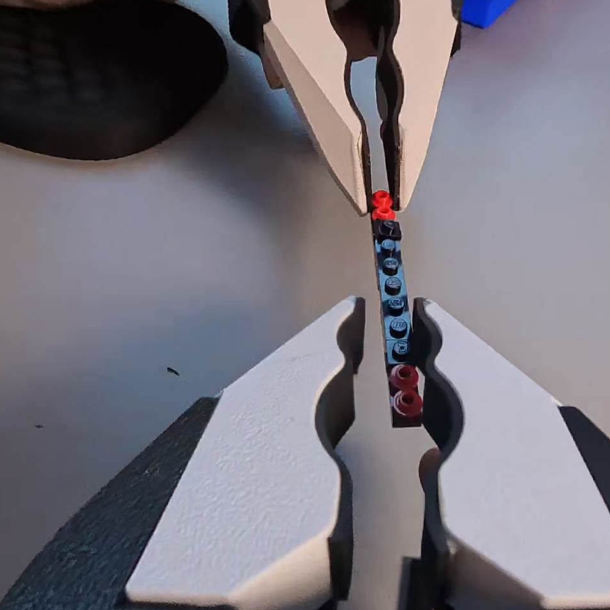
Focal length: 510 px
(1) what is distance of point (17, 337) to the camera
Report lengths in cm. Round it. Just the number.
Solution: 22
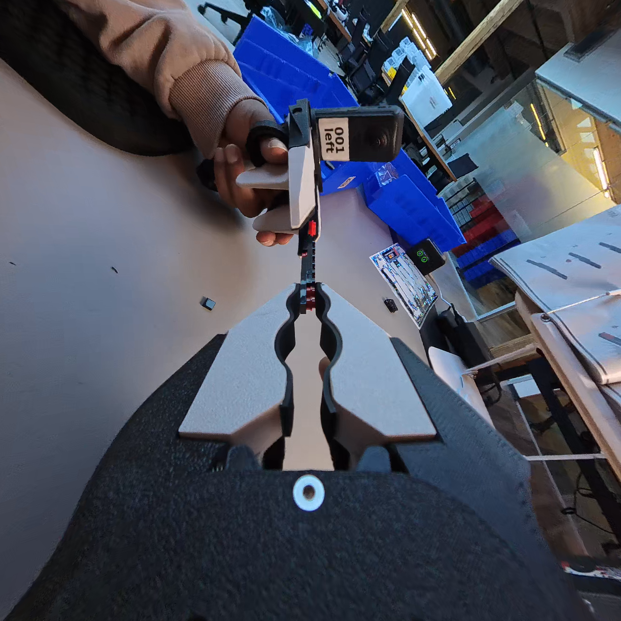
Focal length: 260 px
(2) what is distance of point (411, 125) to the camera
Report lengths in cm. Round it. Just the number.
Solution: 306
